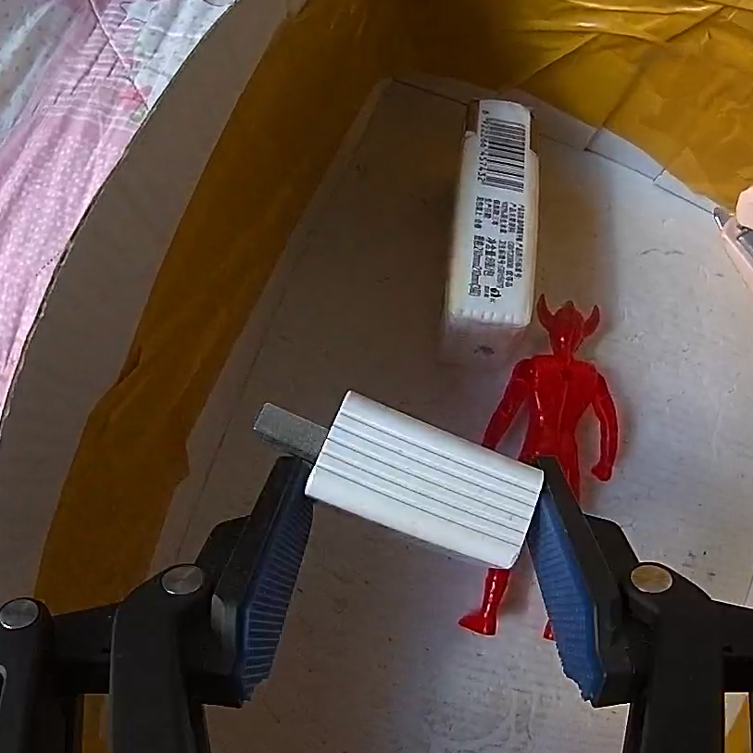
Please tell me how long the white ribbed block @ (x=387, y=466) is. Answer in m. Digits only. 0.04
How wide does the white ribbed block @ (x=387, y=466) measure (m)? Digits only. 0.02
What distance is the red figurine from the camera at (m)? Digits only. 0.19
